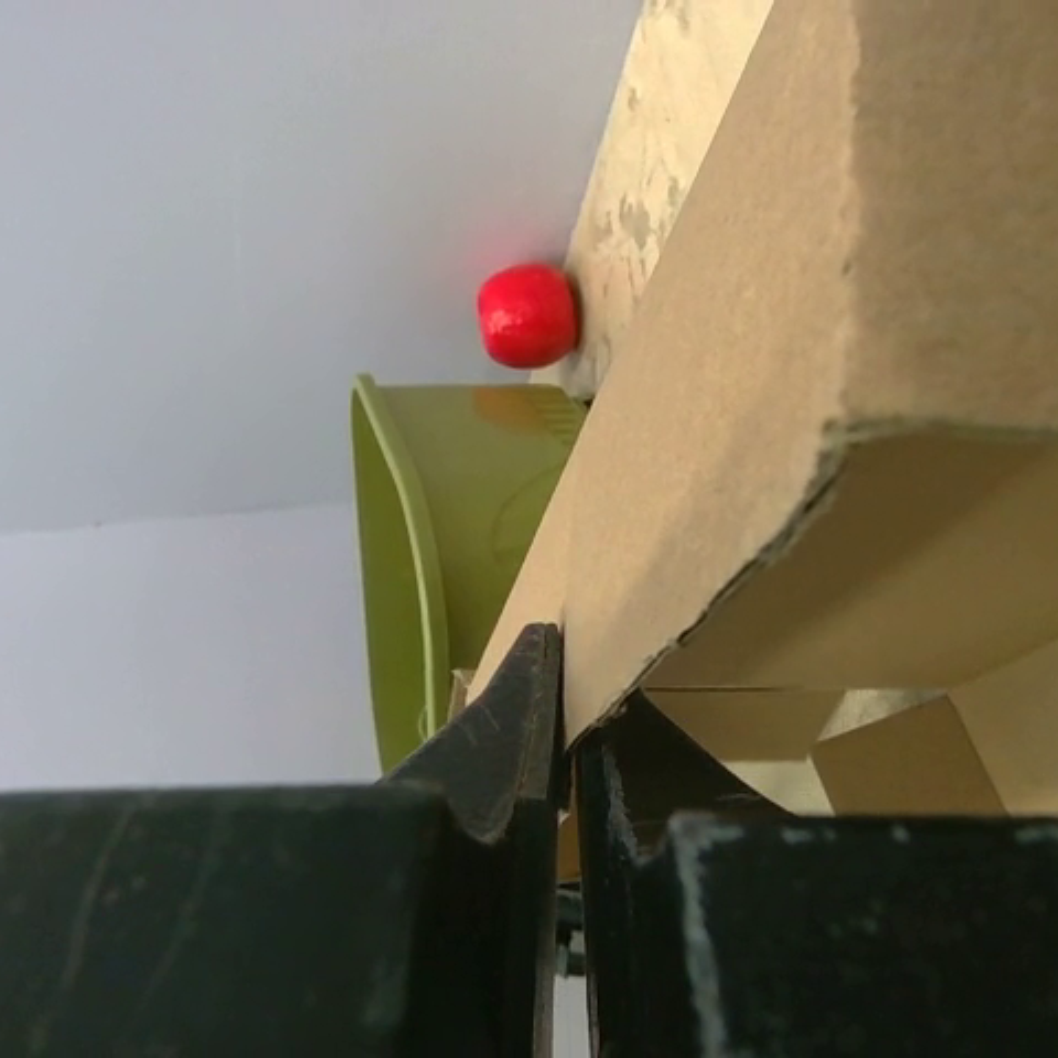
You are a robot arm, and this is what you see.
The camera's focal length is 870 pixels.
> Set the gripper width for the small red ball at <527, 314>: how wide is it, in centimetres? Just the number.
7.5
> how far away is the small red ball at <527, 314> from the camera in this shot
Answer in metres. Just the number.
0.610
